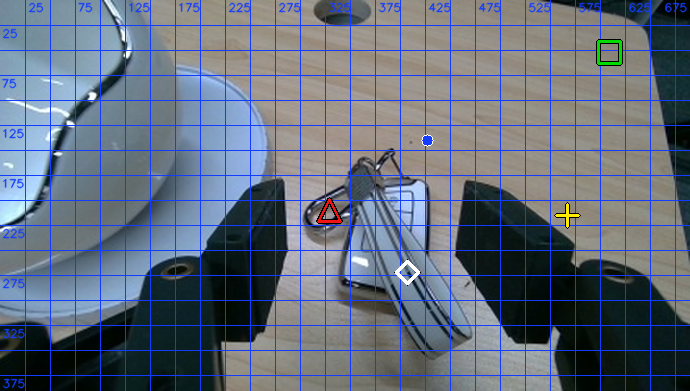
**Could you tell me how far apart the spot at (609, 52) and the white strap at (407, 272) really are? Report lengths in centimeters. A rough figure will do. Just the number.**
27

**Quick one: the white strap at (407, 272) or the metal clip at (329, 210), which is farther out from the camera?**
metal clip

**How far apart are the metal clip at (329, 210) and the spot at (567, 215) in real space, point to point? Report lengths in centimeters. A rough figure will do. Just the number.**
13

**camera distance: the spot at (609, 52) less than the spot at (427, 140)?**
no

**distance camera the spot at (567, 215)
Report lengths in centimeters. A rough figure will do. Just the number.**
20

